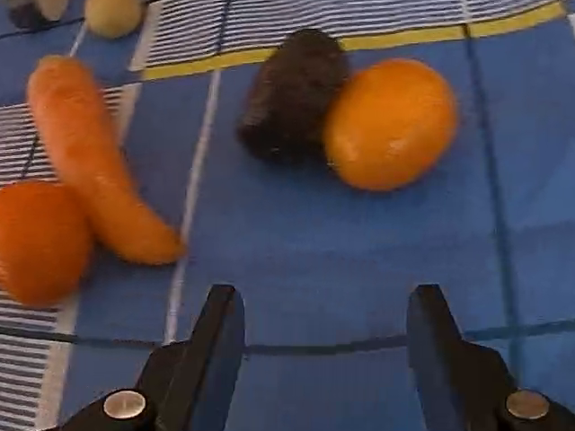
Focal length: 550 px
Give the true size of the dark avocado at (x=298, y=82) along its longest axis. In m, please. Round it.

It comes to about 0.04 m.

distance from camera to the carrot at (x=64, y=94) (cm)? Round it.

Depth: 18 cm.

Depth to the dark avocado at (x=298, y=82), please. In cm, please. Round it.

Roughly 15 cm from the viewpoint.

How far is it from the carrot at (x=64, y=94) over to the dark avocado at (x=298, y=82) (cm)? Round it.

It comes to 9 cm.

